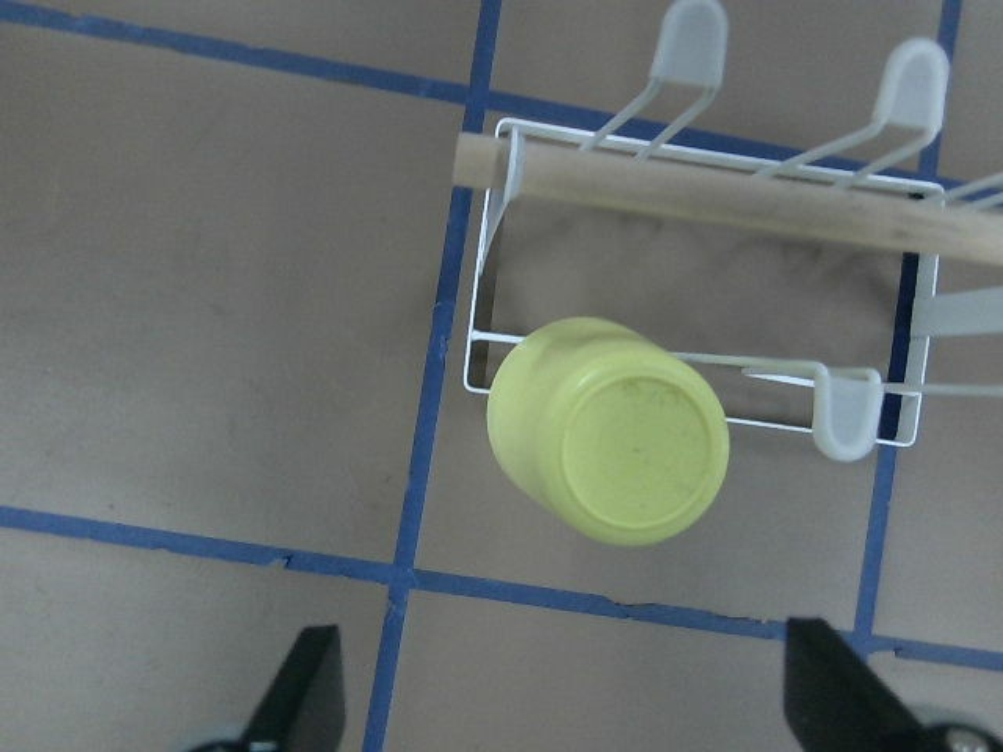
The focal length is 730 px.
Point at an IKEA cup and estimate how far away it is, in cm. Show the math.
Pixel: (607, 430)
Edge pixels: (554, 512), (661, 350)
Apparent size = sqrt((661 - 554)^2 + (512 - 350)^2) = 194 px
Real size ≈ 5.5 cm
Distance from the camera = focal length * real size / apparent size = 730 * 5.5 / 194 = 20.7 cm
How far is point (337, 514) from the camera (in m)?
0.356
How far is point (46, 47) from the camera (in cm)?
34.6
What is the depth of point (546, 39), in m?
0.360
